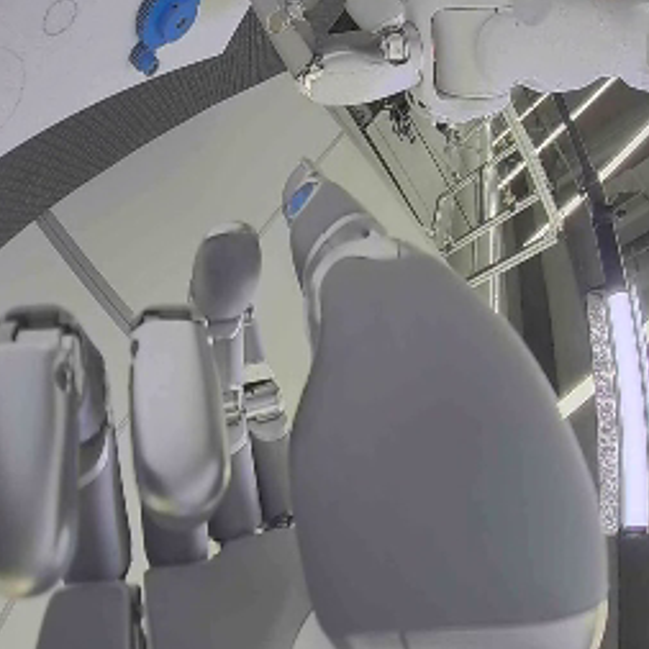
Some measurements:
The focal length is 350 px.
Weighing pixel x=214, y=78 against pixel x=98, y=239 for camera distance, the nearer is pixel x=214, y=78.
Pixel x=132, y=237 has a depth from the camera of 1053mm.
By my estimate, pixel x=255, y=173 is 1181mm from the camera.
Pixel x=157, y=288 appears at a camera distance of 1079mm.
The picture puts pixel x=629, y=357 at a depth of 478mm.
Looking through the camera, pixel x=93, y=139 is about 284mm away.
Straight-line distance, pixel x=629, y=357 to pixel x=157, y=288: 1271mm.
